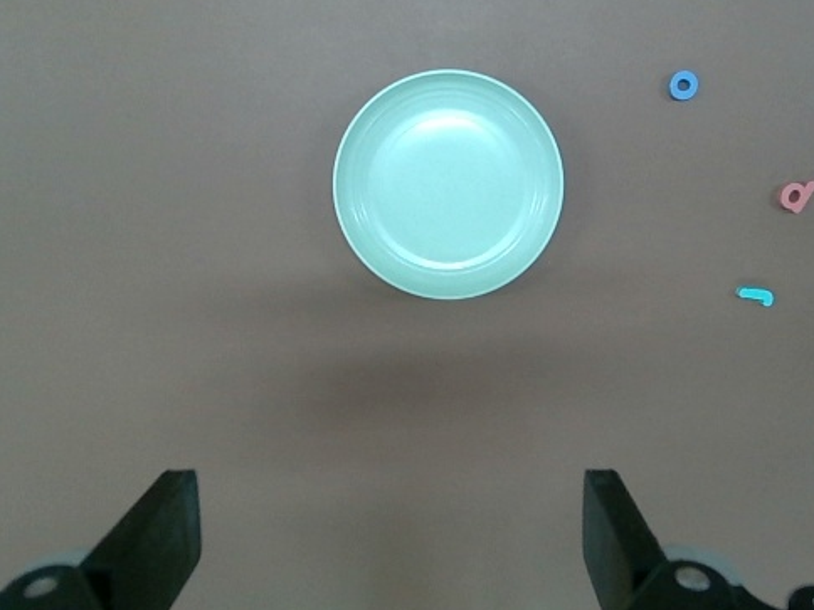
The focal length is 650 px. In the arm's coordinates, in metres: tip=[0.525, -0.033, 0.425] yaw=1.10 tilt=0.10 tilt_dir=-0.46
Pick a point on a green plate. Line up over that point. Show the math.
Green plate: pixel (449, 170)
Spot straight below the gripper: (422, 216)
Error right in the image ≈ 0.025 m
Error up in the image ≈ 0.041 m
Image right, in the arm's axes = (cos(yaw), sin(yaw)) = (cos(1.10), sin(1.10)) = (0.454, 0.891)
Image up, in the arm's axes = (-sin(yaw), cos(yaw)) = (-0.891, 0.454)
Move = error right * image right + error up * image up = 0.025 * (0.454, 0.891) + 0.041 * (-0.891, 0.454) = (-0.025, 0.041) m
New position = tip + move = (0.525, -0.033) + (-0.025, 0.041) = (0.500, 0.008) m
Distance to move = sqrt((-0.025)^2 + 0.041^2) = 0.048 m
Lined up before the move (within 0.02 m)? 0.048 >= 0.02, so no
